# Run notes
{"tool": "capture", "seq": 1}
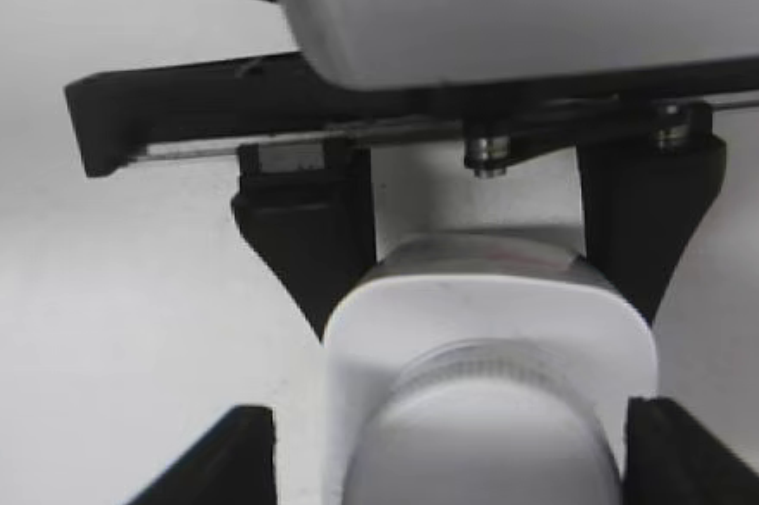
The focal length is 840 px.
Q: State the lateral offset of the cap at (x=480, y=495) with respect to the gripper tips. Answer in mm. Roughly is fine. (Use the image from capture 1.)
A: Right: 4 millimetres
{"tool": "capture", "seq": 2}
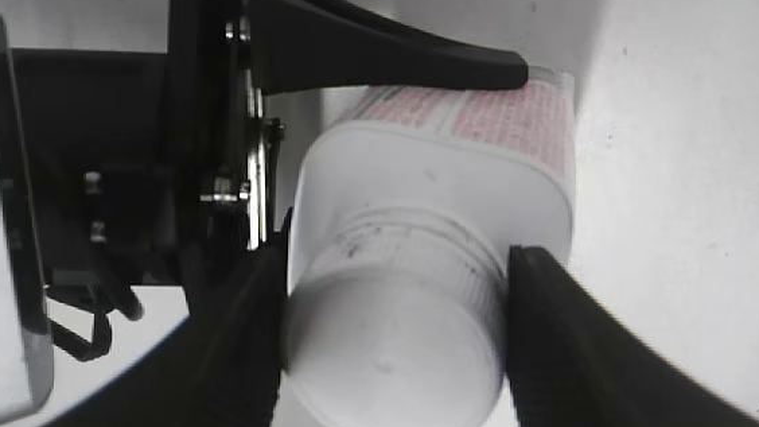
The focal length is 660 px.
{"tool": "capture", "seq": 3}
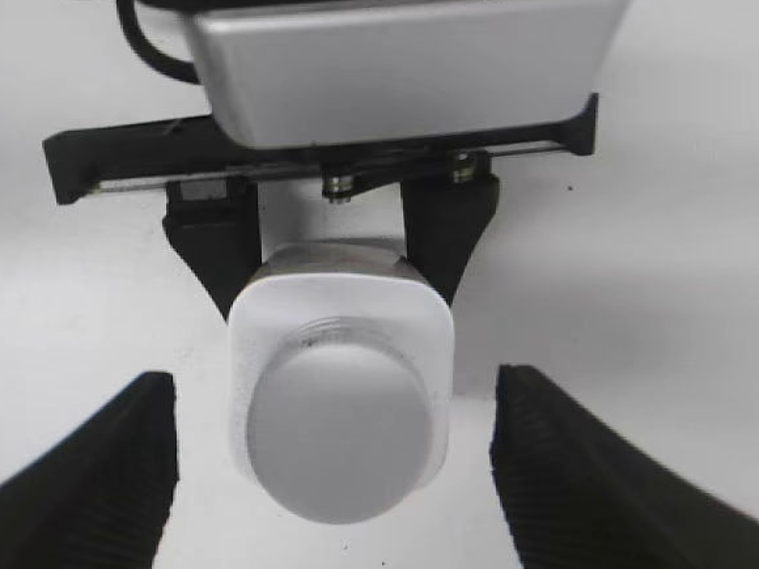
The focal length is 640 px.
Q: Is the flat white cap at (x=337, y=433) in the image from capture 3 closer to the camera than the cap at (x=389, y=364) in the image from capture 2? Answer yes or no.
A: No
